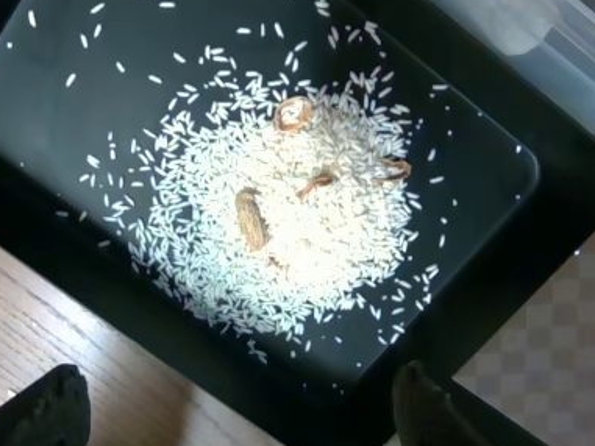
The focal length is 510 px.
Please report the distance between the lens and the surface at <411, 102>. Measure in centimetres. 24.2 cm
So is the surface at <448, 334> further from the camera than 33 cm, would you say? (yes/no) no
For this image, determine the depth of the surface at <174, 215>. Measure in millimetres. 247 mm
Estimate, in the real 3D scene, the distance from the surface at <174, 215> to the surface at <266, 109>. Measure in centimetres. 6.9 cm
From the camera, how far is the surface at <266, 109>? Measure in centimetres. 23.7 cm
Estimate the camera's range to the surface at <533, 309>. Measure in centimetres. 27.1 cm
